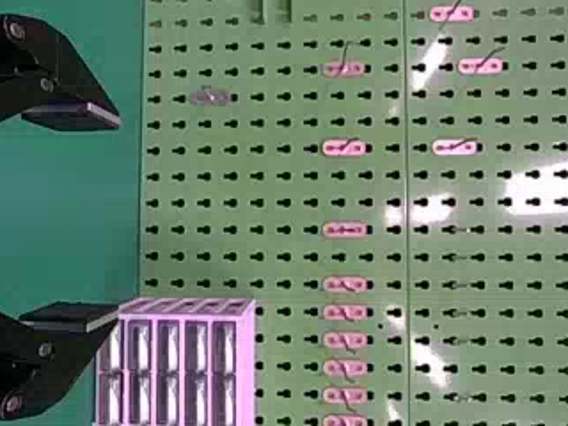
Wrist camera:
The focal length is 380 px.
1. What's the camera's distance to the surface at [567, 343]? Tell me briefly.
686mm.
2. Tell me how far it is between the surface at [54, 295] and the surface at [512, 299]. Tell me briefly.
It comes to 723mm.
3. Estimate the true distance between the surface at [276, 134] and the surface at [403, 263]. Tell me briefly.
That's roughly 331mm.
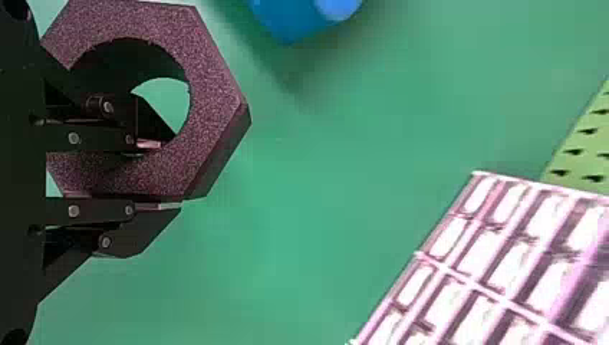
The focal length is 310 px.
4. What's the camera's distance to the surface at [142, 281]? Tell me briefly.
304mm.
5. Tell me how far it is between the surface at [194, 328] and the surface at [157, 286]. Tell me briefly.
It comes to 67mm.
6. Estimate the true distance between the surface at [430, 304] and the surface at [155, 247]. Tell me briefly.
That's roughly 339mm.
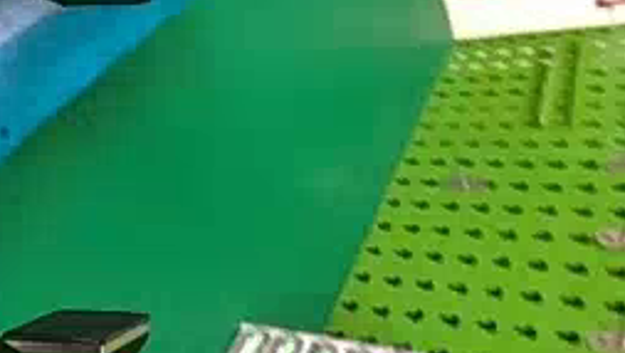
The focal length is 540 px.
7. What's the camera's distance to the surface at [559, 90]? Tell me briefly.
920mm.
8. Tell me how far it is between the surface at [527, 260] and the surface at [45, 240]. Tell me briefly.
It comes to 554mm.
9. Estimate the true distance between the surface at [82, 307] and the surface at [559, 90]. Tell me briefly.
That's roughly 825mm.
